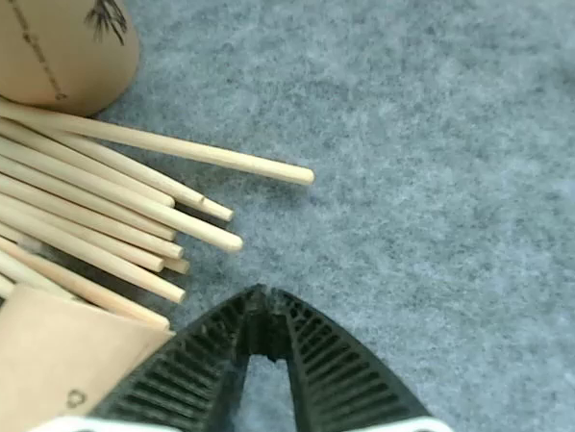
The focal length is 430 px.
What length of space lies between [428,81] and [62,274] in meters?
0.141

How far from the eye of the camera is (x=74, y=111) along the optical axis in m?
0.157

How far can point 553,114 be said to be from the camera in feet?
0.500

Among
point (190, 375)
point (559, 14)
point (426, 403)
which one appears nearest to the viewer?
point (190, 375)

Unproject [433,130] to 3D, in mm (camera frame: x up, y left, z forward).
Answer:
(31, -52, 154)

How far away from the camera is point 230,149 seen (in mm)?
156

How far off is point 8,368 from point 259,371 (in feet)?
0.226

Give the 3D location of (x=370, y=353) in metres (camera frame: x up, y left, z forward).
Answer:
(-0.031, -0.019, 0.097)

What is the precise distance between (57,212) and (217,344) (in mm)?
82

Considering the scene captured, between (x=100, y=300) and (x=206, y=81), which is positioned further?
(x=206, y=81)

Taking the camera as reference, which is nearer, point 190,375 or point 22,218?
point 190,375

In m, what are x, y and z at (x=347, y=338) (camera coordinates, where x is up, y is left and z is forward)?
(-0.029, -0.014, 0.103)

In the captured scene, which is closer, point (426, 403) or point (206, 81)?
point (426, 403)

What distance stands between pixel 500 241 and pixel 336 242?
55 mm

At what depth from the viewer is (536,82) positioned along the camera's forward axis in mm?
156

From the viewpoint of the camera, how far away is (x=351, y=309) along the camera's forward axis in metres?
0.142

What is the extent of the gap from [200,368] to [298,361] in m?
0.021

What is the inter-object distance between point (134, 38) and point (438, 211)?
0.125 metres

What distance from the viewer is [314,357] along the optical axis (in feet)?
0.322

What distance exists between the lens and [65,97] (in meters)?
0.148

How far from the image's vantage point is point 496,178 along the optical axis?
148 mm

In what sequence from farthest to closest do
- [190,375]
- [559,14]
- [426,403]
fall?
1. [559,14]
2. [426,403]
3. [190,375]

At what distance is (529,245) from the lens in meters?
0.143
